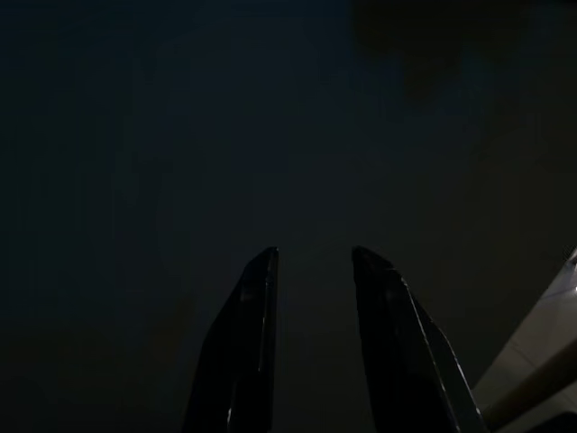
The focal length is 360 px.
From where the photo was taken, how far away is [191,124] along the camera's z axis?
0.169 metres

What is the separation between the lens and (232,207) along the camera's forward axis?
0.664 ft

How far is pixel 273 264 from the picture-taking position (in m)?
0.094

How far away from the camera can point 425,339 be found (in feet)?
0.229

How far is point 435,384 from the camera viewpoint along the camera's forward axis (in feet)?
0.207

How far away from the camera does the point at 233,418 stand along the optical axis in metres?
0.059

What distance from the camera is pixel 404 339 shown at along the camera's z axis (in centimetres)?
7.1

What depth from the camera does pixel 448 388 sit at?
6.3 cm
